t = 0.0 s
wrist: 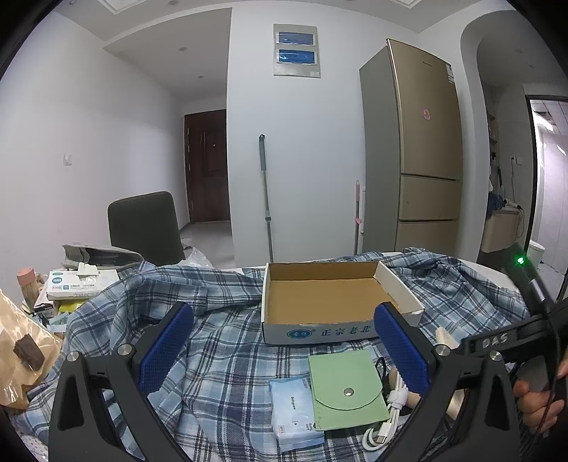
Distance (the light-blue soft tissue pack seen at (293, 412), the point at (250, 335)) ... 15.7 centimetres.
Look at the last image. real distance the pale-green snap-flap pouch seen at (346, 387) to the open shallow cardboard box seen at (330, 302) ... 19.9 centimetres.
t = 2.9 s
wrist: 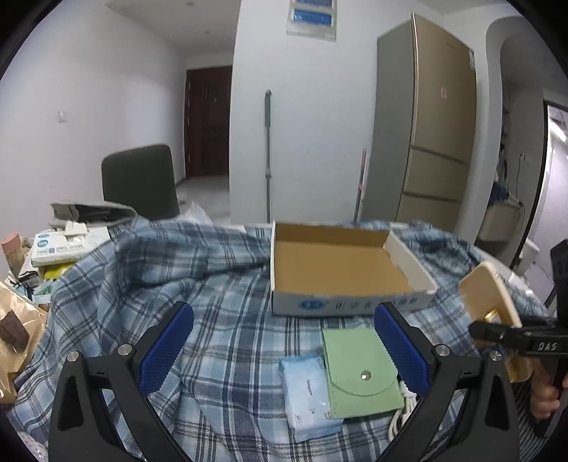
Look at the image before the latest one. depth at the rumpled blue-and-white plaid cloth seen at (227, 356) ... 25.1 centimetres.
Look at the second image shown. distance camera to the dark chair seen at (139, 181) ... 78.4 centimetres.
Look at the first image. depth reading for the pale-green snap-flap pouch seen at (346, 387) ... 17.1 centimetres.
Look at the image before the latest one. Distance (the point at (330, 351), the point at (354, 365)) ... 6.6 centimetres.
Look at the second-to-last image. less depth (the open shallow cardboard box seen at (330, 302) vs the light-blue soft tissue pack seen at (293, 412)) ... The light-blue soft tissue pack.
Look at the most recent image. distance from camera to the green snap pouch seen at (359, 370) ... 16.3 centimetres.
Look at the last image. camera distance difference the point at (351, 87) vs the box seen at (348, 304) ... 88.1 centimetres.
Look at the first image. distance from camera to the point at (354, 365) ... 19.8 centimetres.
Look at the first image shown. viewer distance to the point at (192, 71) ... 210.6 centimetres.
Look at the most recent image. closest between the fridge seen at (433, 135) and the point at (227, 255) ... The point at (227, 255).
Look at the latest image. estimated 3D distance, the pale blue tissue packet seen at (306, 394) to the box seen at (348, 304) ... 12.7 centimetres.
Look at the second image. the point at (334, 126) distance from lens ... 125.6 centimetres.
